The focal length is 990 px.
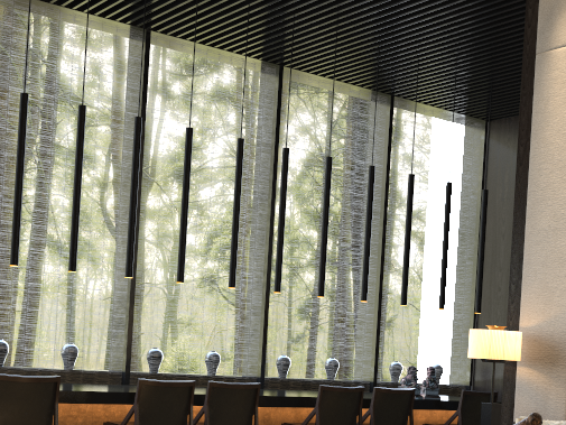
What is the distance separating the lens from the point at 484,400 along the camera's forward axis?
8.86 metres

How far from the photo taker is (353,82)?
10.8 metres

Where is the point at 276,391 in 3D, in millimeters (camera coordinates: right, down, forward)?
(-62, 1618, 8869)

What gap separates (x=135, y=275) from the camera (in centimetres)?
914

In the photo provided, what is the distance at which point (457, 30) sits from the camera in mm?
8863

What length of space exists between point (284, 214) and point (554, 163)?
2.47 metres

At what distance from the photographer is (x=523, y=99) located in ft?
24.7

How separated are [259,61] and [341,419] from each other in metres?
3.92

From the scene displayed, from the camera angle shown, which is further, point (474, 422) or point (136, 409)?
point (474, 422)

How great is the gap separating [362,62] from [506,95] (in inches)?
70.4

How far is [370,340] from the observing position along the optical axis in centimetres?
1080

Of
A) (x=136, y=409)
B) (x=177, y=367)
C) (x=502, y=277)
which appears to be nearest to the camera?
(x=136, y=409)

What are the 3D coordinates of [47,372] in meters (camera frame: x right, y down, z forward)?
(-2.07, 1.40, 8.64)

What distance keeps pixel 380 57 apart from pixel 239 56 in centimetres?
138

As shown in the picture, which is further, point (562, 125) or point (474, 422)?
point (474, 422)

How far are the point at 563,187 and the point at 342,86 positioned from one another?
13.7ft

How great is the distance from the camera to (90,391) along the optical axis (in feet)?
23.4

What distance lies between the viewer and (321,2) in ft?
27.7

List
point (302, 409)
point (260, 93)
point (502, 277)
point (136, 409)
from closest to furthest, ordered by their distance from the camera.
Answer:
point (136, 409), point (302, 409), point (260, 93), point (502, 277)

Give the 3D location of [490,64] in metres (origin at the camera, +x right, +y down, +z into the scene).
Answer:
(1.99, -1.40, 9.78)

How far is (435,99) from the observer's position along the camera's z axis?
439 inches

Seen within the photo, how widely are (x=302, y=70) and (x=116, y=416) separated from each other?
14.3 ft

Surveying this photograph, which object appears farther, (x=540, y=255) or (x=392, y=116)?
(x=392, y=116)
